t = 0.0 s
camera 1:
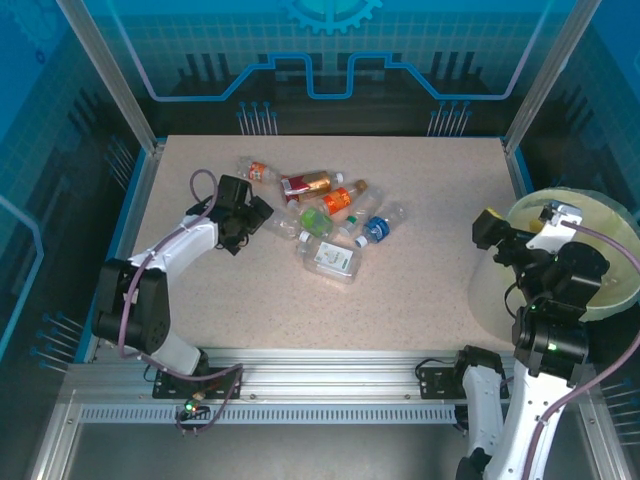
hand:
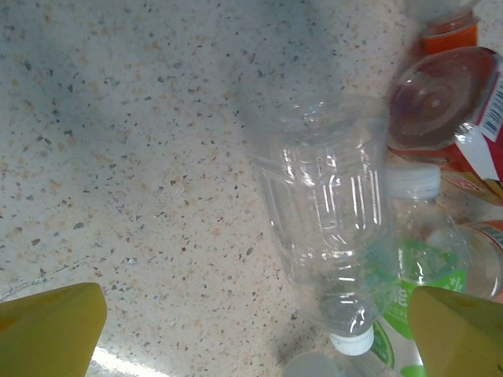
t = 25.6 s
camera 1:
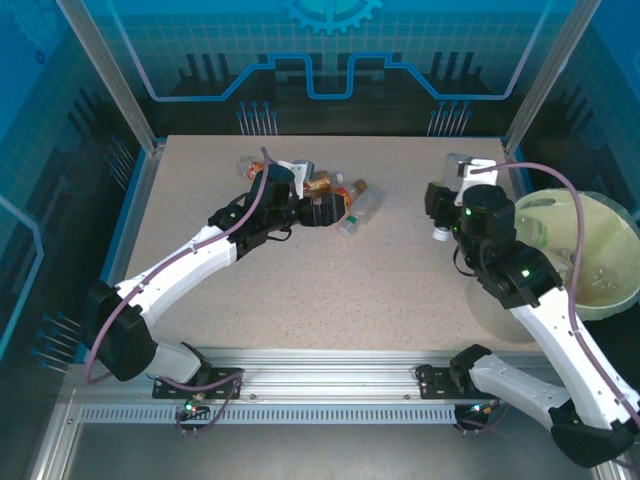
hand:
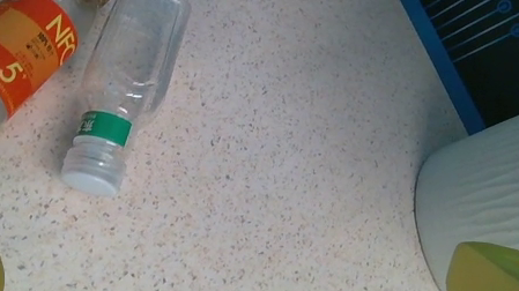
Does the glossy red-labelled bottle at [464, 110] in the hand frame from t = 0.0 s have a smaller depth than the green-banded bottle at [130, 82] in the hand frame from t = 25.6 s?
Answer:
yes
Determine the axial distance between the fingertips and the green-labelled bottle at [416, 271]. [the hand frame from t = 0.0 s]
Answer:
74 mm
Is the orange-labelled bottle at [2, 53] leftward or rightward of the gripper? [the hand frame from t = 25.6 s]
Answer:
left
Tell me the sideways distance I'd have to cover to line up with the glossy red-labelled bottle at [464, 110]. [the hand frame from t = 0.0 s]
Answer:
114 mm right
